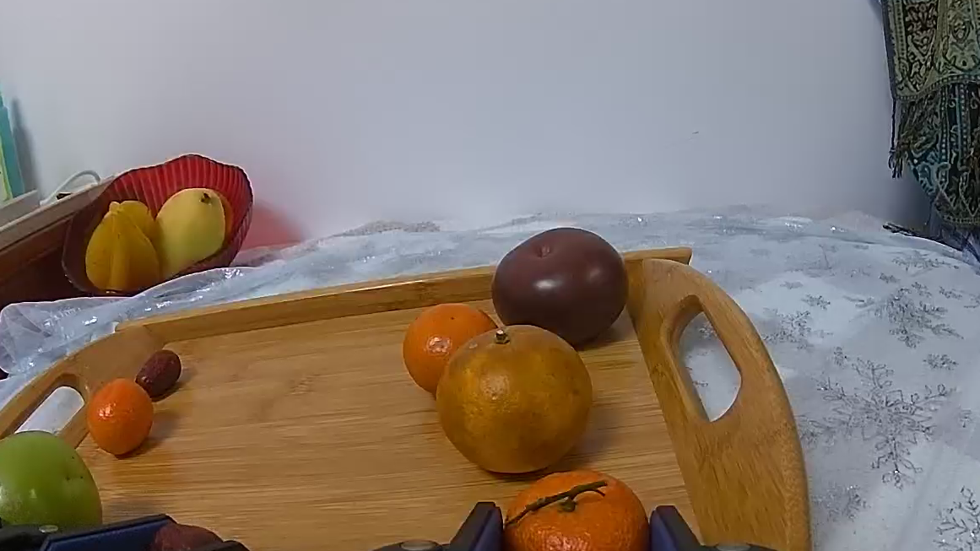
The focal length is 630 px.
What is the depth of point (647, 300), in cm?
30.5
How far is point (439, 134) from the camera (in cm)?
62.4
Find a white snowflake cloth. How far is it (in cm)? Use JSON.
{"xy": [965, 418], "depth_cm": 23.1}
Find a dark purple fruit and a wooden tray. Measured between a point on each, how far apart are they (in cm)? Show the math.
Dark purple fruit: at (560, 284), depth ≈ 27.3 cm
Wooden tray: at (314, 434), depth ≈ 24.5 cm
Difference across the image ≈ 12.1 cm
Depth difference = 27.3 - 24.5 = 2.8 cm
Total distance = √(difference across the image² + depth difference²) = √(12.1² + 2.8²) = 12.4 cm
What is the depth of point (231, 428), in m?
0.253
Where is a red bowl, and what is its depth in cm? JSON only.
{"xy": [181, 176], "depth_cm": 56.4}
